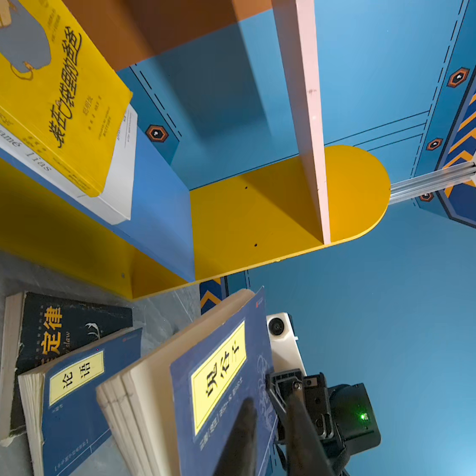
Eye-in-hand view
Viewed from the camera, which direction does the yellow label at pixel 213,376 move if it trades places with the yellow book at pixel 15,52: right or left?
left
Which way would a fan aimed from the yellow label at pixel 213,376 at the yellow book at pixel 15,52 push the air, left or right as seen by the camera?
left
